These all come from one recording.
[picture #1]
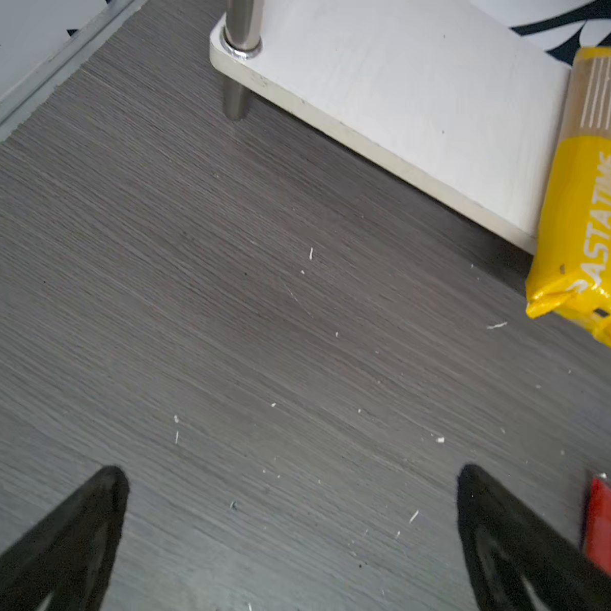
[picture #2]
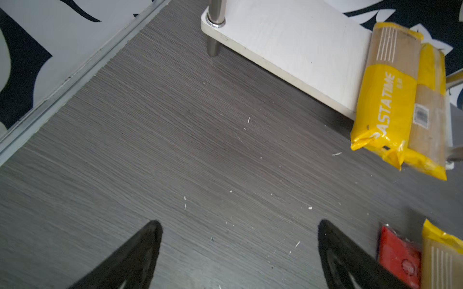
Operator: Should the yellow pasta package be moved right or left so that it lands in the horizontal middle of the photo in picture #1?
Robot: Left
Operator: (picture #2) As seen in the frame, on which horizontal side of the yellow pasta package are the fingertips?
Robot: Left
